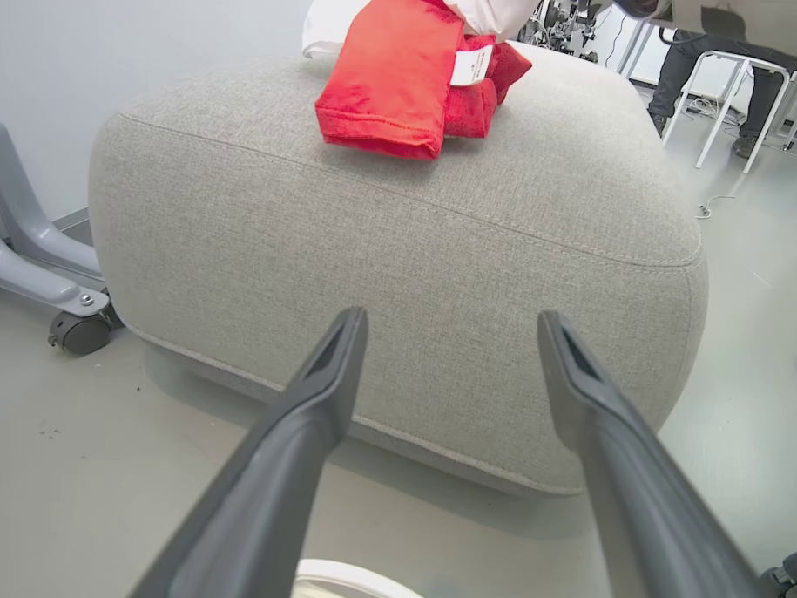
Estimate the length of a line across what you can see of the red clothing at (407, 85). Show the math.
Real size ≈ 12.2 cm
Opposite edges: (343, 44), (485, 136)
Size in pixels = √((485 - 343)² + (136 - 44)²) = 169 px
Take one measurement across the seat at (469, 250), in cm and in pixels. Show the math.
Real size ≈ 51.3 cm
Opposite edges: (105, 123), (702, 332)
Size in pixels = √((702 - 105)² + (332 - 123)²) = 633 px
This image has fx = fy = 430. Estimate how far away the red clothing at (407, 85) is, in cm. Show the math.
Depth = focal length · real size / size in pixels = 430 · 12.2 / 169 = 31.0 cm
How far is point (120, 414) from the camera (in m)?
0.485
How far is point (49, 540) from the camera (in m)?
0.373
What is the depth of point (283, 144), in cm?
32.4
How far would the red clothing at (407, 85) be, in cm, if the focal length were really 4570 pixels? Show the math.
Depth = focal length · real size / size in pixels = 4570 · 12.2 / 169 = 329.9 cm
